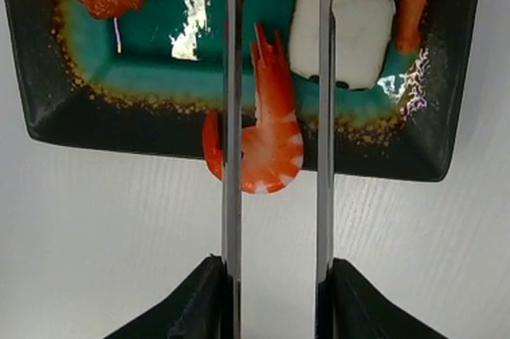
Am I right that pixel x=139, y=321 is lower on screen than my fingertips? Yes.
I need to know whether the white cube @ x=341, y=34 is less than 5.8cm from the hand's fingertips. no
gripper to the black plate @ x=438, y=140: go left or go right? Confirmed: right.
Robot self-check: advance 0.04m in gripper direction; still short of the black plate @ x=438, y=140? yes
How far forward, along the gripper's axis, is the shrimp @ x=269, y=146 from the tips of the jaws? About 8.9cm, forward only.
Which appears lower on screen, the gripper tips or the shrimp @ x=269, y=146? In the photo, the gripper tips appear lower than the shrimp @ x=269, y=146.
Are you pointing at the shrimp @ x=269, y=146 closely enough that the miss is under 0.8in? no
